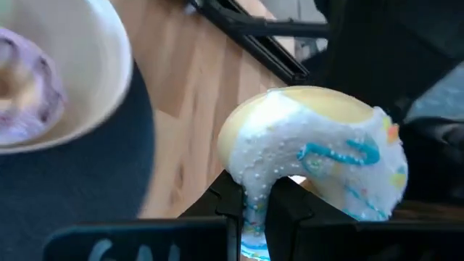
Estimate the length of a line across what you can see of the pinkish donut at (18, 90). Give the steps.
True span: about 7.6 cm
Opposite edges: (32, 42), (32, 138)
Apparent span = 138 - 42 = 96 px
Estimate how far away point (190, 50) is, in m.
0.363
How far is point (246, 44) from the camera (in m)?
0.462
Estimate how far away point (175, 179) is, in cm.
28.4
